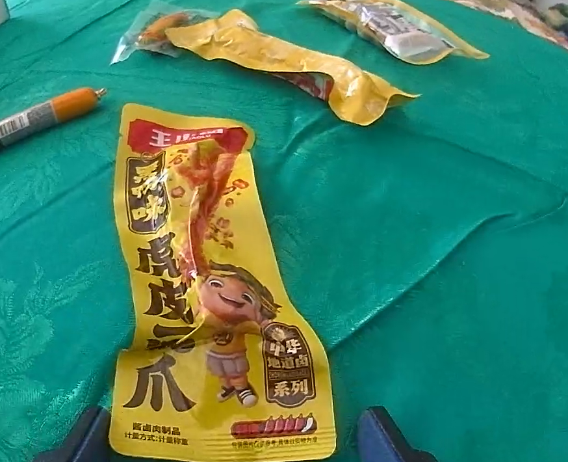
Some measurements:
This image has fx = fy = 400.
Operator: For the white label at [393, 25] and the crumpled yellow pouch at [288, 60], how much farther from the camera is the first?
Robot: approximately 2.0 inches
Operator: Tell me the distance between the orange sausage at [27, 127] and the yellow cartoon packet at [210, 293].
Robot: approximately 6.3 inches
Operator: How far away does the yellow cartoon packet at [210, 293] sit from the point where this was shot?
Robot: approximately 4.8 inches
Operator: What's the depth of the orange sausage at [27, 127] in this frame?
Robot: approximately 7.5 inches
